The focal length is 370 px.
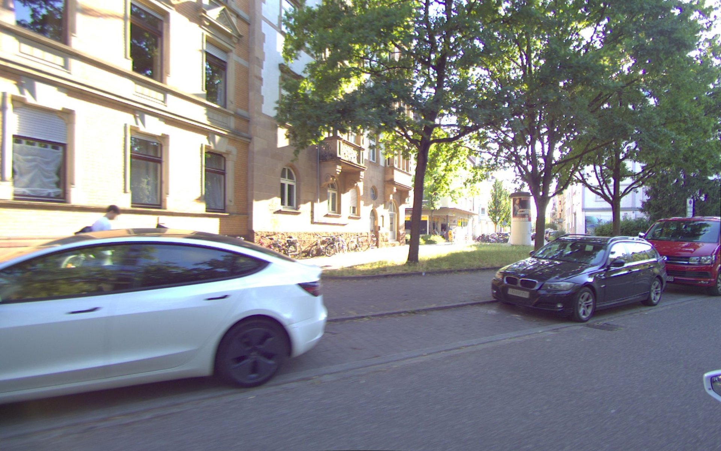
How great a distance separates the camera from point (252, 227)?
47.0 feet

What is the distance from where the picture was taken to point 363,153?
949 inches

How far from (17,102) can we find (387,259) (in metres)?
11.4

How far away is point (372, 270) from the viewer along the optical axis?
11.0 meters

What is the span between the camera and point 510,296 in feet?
22.9

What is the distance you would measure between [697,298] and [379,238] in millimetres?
19187

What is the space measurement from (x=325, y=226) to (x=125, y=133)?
1039 centimetres

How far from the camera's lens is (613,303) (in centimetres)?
778

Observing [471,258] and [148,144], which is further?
[471,258]

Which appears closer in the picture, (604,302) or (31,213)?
(604,302)

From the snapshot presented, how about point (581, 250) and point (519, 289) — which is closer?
point (519, 289)

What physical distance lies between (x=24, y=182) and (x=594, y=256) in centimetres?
1282

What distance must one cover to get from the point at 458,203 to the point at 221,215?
145ft

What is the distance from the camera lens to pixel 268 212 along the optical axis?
1522 centimetres

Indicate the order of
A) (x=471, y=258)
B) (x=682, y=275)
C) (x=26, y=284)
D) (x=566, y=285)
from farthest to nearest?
(x=471, y=258)
(x=682, y=275)
(x=566, y=285)
(x=26, y=284)

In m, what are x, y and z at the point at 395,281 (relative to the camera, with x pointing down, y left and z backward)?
(1.33, -0.84, -9.67)

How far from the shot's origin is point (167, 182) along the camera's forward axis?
1138 centimetres

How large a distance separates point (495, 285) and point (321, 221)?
1279 cm

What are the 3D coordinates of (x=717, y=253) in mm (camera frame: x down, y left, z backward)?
(622, -8890, -9290)

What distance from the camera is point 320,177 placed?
60.6ft

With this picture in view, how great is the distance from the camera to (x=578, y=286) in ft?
21.3

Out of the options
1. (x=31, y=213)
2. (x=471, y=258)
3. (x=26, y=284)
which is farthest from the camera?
(x=471, y=258)

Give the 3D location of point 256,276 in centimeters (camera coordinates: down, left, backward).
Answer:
(47, 107, -372)
